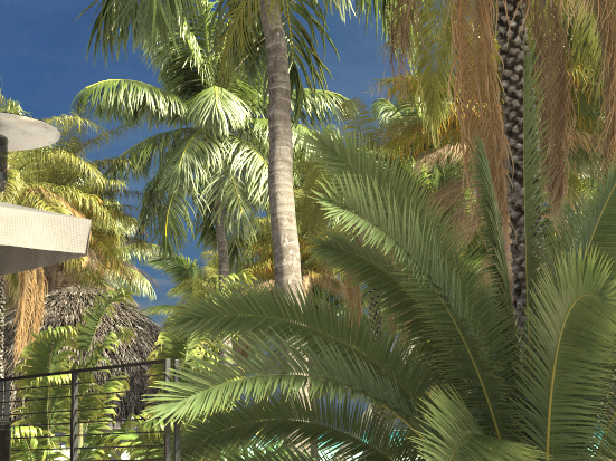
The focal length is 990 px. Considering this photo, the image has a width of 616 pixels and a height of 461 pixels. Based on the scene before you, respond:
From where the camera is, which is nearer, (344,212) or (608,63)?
(344,212)

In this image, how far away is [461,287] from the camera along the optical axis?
21.2 feet

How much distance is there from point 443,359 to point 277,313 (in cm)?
115

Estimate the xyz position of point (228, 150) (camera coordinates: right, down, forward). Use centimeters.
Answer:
(-240, -246, 3071)

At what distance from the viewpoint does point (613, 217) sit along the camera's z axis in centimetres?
558

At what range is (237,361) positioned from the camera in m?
5.36

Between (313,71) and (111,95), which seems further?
(111,95)

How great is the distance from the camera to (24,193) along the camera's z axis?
21.8 metres

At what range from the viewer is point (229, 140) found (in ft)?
107

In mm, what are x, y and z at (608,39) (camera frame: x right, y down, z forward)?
(2657, -1694, 8572)

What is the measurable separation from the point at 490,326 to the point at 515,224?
256 centimetres

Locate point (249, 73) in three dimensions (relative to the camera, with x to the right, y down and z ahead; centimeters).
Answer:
(-99, -273, 1732)

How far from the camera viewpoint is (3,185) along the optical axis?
16.5ft

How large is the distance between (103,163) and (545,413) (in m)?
27.0

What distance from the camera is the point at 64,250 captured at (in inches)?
230

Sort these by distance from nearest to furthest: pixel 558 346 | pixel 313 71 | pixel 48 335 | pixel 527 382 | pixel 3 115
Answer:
pixel 3 115, pixel 558 346, pixel 527 382, pixel 48 335, pixel 313 71

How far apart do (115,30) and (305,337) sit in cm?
1042

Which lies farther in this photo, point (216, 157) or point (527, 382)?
point (216, 157)

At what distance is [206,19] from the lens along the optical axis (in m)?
32.1

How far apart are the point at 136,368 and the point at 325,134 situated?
17.9 metres

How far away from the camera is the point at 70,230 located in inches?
232

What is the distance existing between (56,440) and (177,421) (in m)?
9.87

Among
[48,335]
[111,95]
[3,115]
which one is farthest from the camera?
[111,95]
